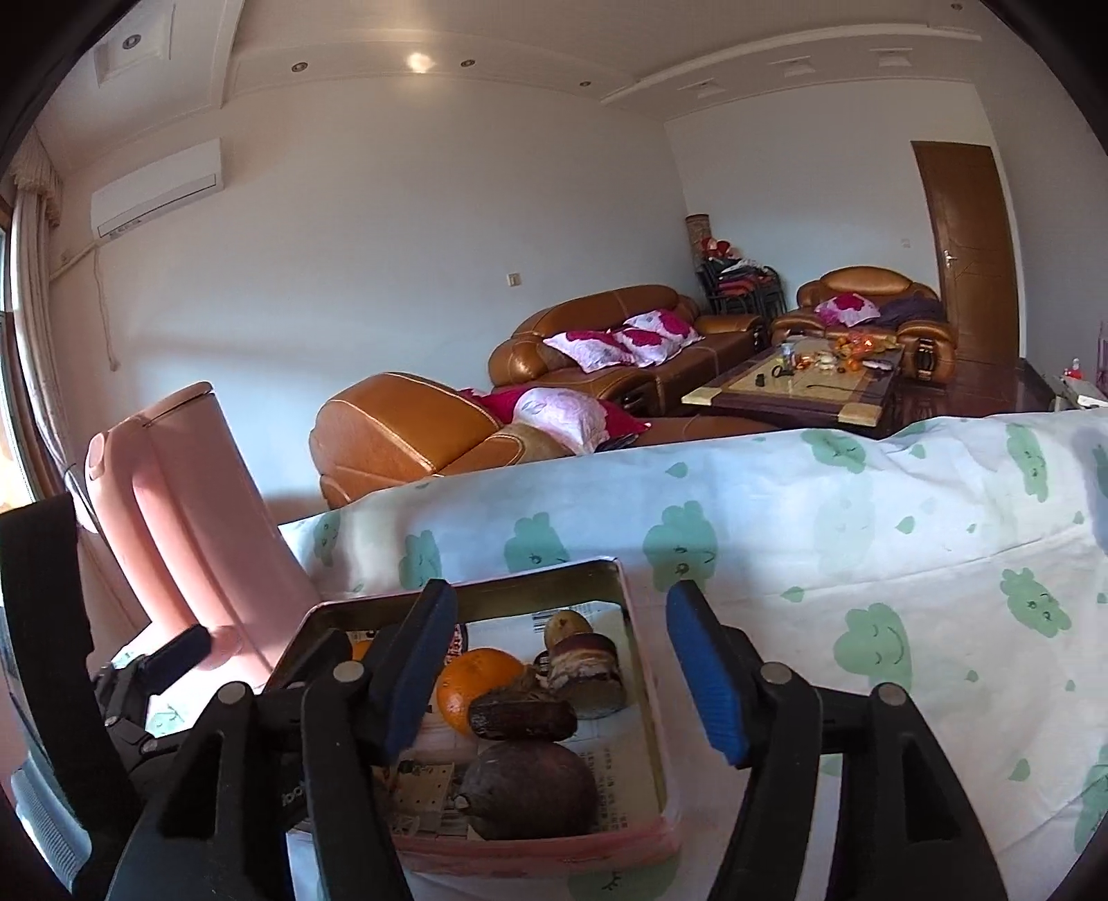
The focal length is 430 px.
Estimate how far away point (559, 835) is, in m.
0.11
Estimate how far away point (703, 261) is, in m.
3.63
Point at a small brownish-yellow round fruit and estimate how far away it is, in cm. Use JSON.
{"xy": [567, 624], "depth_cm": 20.9}
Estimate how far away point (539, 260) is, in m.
2.81
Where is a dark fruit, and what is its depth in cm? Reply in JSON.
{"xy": [525, 789], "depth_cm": 11.3}
